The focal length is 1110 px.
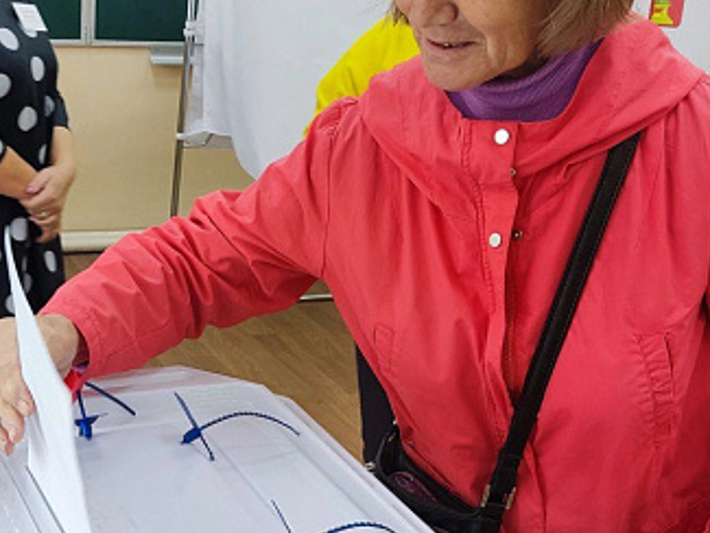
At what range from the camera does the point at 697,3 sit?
3577 mm

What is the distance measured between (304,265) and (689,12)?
9.40 ft

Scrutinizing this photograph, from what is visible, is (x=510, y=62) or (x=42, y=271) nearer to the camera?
(x=510, y=62)

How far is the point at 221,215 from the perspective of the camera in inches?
41.6

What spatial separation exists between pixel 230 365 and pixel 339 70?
150 cm

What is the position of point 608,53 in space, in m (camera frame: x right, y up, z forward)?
(0.20, 0.17, 0.90)

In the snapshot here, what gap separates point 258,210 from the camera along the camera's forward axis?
1.04m

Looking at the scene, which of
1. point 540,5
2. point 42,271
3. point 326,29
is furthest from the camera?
point 326,29

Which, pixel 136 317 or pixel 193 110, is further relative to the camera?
pixel 193 110

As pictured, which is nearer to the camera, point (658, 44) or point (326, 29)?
point (658, 44)

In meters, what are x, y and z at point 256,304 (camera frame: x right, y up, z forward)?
(-0.10, -0.04, 1.09)

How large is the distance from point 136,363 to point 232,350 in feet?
8.64

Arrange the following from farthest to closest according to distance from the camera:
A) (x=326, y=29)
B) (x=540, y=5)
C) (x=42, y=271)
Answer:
1. (x=326, y=29)
2. (x=42, y=271)
3. (x=540, y=5)

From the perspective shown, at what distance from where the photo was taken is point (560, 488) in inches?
36.9

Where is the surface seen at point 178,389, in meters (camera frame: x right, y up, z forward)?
(-0.17, -0.12, 1.03)

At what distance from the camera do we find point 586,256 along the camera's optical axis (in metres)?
0.89

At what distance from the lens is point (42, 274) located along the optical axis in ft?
7.02

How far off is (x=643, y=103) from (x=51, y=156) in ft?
4.92

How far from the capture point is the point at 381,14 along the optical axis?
3206 millimetres

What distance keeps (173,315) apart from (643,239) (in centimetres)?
42

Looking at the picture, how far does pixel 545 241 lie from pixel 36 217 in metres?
1.39

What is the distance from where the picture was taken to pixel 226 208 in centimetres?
106

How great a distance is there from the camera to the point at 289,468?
0.93 meters
